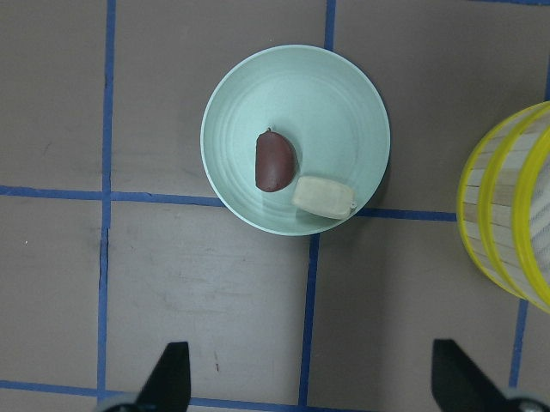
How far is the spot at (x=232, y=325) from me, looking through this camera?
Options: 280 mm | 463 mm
463 mm
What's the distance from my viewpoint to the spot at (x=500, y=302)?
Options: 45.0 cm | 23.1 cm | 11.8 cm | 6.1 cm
45.0 cm
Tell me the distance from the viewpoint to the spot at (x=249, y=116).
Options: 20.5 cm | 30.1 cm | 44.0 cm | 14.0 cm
44.0 cm
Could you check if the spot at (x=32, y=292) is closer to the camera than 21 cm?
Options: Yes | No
No
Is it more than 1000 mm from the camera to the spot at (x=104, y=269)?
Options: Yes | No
No
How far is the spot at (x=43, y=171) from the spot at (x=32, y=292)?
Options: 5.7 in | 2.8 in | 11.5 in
5.7 in
